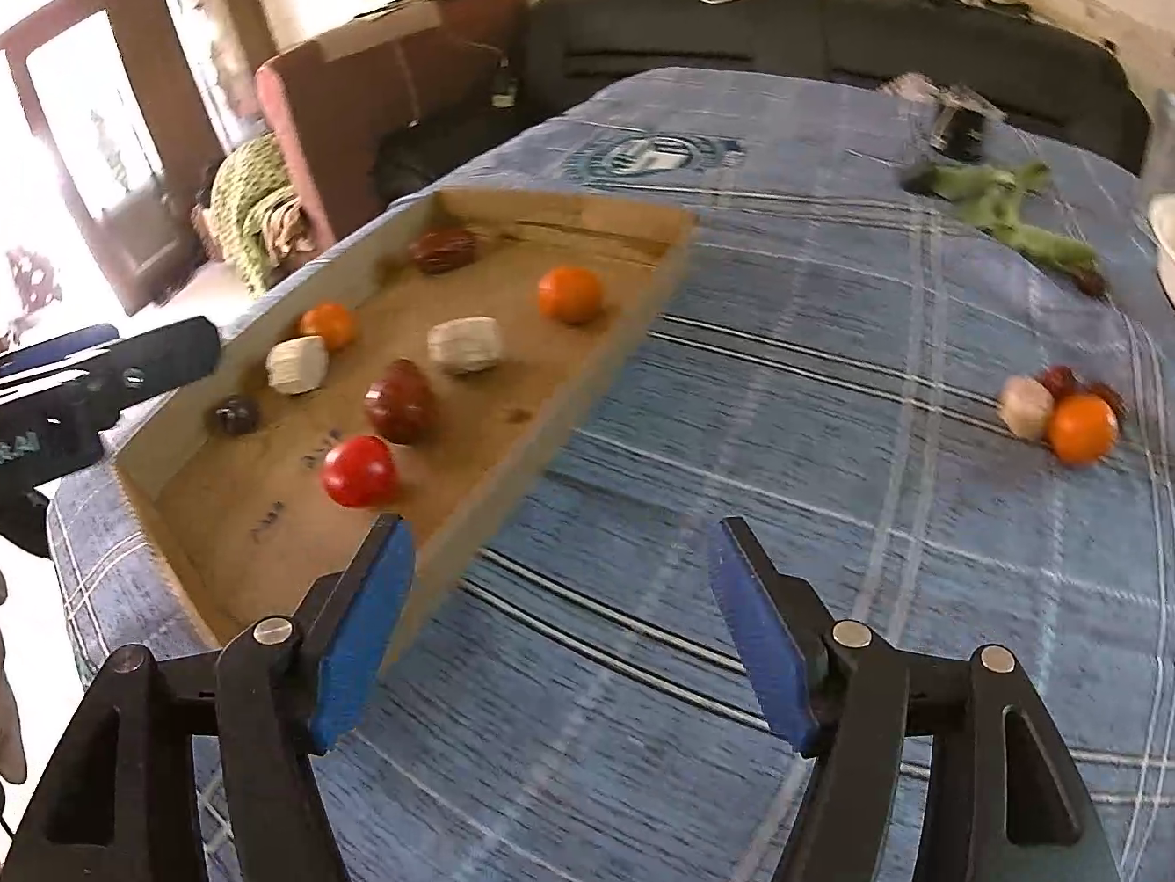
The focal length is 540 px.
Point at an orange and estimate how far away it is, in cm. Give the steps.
Pixel: (569, 293)
Edge pixels: (538, 295), (602, 295)
Span in pixels = 602 - 538 = 64 px
Physical span ≈ 3.3 cm
Depth = focal length * physical span / span in pixels = 540 * 3.3 / 64 = 27.8 cm
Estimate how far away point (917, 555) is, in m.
0.16
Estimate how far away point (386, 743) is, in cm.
14.6
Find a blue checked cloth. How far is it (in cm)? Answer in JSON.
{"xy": [569, 745], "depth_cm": 14.1}
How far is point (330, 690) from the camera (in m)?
0.06
